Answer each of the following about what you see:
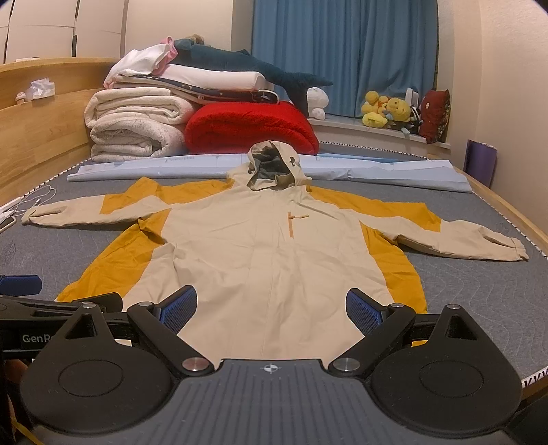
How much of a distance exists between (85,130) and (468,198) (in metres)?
1.904

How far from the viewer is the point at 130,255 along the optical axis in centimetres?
44.6

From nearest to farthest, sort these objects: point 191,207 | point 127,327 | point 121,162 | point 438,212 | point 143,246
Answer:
point 127,327 → point 143,246 → point 191,207 → point 438,212 → point 121,162

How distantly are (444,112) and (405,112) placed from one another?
0.270m

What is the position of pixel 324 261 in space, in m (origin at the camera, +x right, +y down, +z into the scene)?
(0.091, 0.052, 0.435)

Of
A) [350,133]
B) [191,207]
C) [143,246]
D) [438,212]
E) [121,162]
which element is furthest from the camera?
[350,133]

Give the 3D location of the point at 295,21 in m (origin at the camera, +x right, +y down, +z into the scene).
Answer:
(0.196, -1.776, 1.610)

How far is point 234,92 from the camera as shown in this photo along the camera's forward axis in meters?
1.017

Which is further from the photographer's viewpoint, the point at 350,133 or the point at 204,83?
the point at 350,133

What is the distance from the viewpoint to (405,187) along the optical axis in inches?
34.94

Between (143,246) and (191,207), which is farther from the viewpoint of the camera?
(191,207)

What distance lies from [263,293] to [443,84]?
1.862 meters

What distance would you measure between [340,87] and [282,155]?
4.948ft

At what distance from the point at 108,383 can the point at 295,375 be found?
4.5 cm

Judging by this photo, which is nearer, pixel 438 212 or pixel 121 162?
pixel 438 212

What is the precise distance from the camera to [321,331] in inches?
12.23

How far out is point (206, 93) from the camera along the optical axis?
1.017 m

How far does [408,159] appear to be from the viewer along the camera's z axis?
1278mm

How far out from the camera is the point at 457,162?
1.277 meters

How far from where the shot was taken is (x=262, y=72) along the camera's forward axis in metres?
1.058

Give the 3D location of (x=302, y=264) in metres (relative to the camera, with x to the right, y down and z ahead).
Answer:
(0.052, 0.055, 0.427)

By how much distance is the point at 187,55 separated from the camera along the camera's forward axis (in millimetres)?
1018

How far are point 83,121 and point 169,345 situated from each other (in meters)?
1.501
